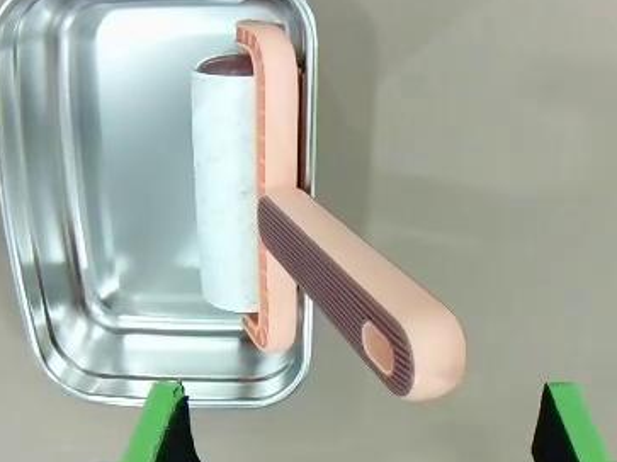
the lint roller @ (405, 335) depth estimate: 14 centimetres.
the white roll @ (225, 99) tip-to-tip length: 10 centimetres.
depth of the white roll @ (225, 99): 22 centimetres.
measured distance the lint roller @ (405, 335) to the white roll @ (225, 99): 13 centimetres.
